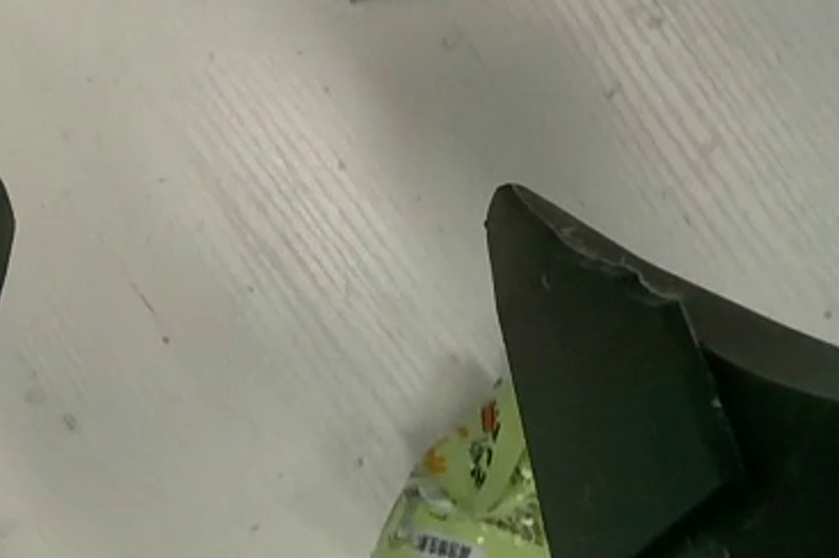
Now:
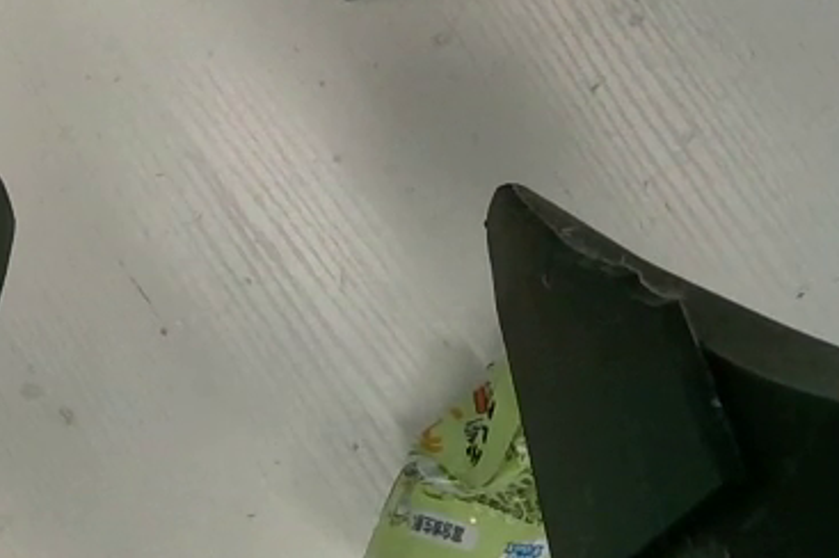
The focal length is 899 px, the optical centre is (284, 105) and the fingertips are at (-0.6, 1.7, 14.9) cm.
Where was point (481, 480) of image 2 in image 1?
[486, 503]
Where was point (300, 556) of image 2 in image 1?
out of view
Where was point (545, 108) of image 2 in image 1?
[558, 115]
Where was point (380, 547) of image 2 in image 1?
out of view
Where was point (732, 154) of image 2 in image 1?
[757, 165]
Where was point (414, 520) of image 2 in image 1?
[418, 540]
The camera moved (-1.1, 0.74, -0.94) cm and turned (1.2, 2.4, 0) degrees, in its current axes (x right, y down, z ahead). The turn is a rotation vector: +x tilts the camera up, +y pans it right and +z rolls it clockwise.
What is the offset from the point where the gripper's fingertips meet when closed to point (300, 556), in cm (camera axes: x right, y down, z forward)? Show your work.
Same point in image 1: out of view, so can't triangulate
Depth ≈ 29.2 cm
Right of the camera ≈ 0.5 cm
Down from the camera ≈ 14.8 cm
From the fingertips = (right, down, depth) − fingertips = (0.5, 14.8, 29.2) − (-0.6, 1.7, 14.9) = (1.1, 13.1, 14.3) cm
Would closing now pinch that exact spot? no
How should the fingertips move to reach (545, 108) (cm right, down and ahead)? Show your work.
Same point in image 1: (558, 115)
Lens distortion: small
With the camera's turn undone = (558, 115) rotated by (-1.2, -2.4, 0) degrees = (517, 134)
Disparity in x = 517 − 545 = -28 px
Pixels from centre = 517 − 284 = 233 px
Depth = (focal length × move right − pixels from centre × move ahead) / disparity = (899 × (-1.1) − 233 × (-0.94)) / (-28) = (-988.9 − (-219.02)) / (-28) = -769.88 / (-28) = 27.5 cm
Right of the camera = (x − centre x) × depth / focal length = (545 − 284) × 27.5 / 899 = 8.0 cm
Down from the camera = (y − centre y) × depth / focal length = (108 − 105) × 27.5 / 899 = 0.1 cm
From the fingertips = (right, down, depth) − fingertips = (8.0, 0.1, 27.5) − (-0.6, 1.7, 14.9) = (8.6, -1.6, 12.6) cm
Would closing now pinch that exact spot? no
